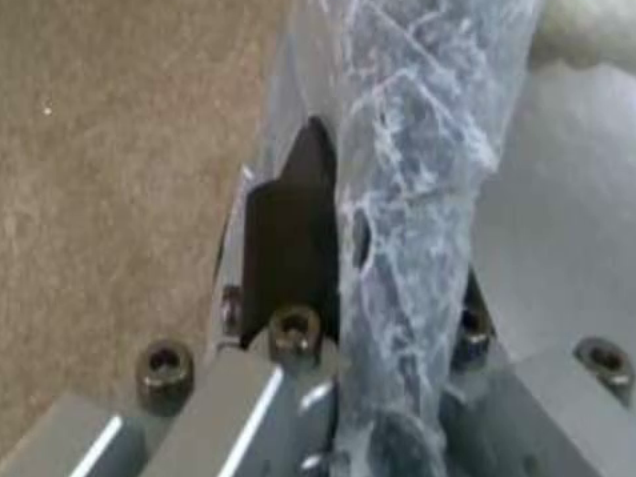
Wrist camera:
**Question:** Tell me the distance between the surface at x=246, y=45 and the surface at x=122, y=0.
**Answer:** 108 millimetres

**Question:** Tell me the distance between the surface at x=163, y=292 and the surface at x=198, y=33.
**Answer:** 169 millimetres

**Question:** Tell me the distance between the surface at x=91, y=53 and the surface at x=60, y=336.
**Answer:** 175 millimetres

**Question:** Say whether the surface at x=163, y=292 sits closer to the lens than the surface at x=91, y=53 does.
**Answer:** yes

